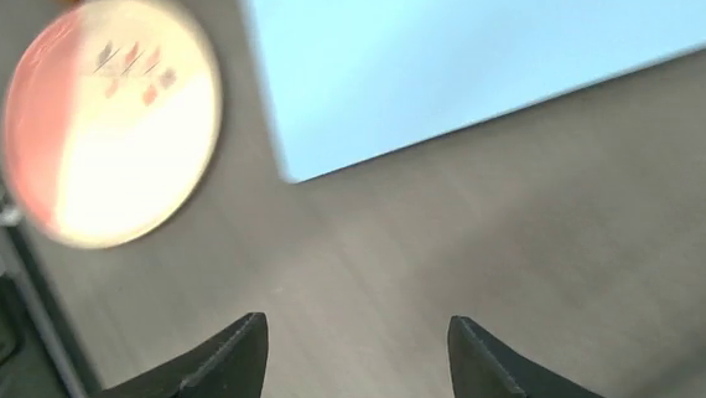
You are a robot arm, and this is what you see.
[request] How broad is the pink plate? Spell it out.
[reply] Twenty-two centimetres
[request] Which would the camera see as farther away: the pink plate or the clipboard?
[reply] The pink plate
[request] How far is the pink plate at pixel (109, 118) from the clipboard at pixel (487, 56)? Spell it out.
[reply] Thirty-one centimetres
